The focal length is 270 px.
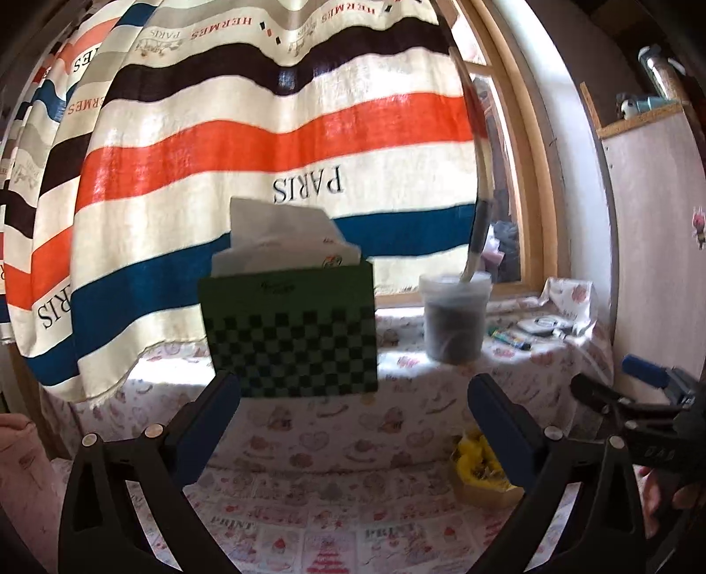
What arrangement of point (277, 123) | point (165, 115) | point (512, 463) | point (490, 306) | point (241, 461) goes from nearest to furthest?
point (512, 463)
point (165, 115)
point (241, 461)
point (277, 123)
point (490, 306)

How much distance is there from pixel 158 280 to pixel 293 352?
17.8 cm

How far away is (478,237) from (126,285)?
1.335ft

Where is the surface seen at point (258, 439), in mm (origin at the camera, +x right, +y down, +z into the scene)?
(-115, 179, 289)

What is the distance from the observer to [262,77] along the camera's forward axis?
0.904 feet

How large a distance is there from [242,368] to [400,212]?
0.818ft

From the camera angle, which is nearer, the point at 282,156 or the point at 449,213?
the point at 449,213

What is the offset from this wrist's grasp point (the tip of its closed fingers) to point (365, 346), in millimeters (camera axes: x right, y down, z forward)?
(14, 14, 123)

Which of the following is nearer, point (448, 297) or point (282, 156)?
point (448, 297)

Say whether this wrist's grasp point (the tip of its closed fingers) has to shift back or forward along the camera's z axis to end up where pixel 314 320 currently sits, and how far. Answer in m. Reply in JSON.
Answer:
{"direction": "forward", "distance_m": 0.115}

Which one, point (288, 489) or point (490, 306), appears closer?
point (288, 489)

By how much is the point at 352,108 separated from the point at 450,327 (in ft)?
0.947

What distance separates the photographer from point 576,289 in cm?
34.2

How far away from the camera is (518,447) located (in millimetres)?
60

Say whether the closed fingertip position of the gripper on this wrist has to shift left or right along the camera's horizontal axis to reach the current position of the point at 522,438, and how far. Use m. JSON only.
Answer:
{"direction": "right", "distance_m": 0.051}

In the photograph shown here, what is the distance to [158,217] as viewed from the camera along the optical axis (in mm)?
237

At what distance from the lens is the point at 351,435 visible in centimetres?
29.6

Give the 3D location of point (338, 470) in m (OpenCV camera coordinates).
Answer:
(-0.017, 0.232, 0.305)

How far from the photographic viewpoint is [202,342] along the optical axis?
10.71 inches

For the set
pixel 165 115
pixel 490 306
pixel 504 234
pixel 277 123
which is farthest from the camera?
pixel 504 234

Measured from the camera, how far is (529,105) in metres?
0.357

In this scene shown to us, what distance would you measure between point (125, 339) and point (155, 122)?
0.842 ft

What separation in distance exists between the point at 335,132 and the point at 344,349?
25.6 cm

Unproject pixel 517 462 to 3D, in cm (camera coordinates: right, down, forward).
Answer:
(5.0, 5.1, 5.9)

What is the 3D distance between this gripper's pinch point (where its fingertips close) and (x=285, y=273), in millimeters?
131

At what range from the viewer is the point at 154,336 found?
26.2 cm

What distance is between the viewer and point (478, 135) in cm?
23.8
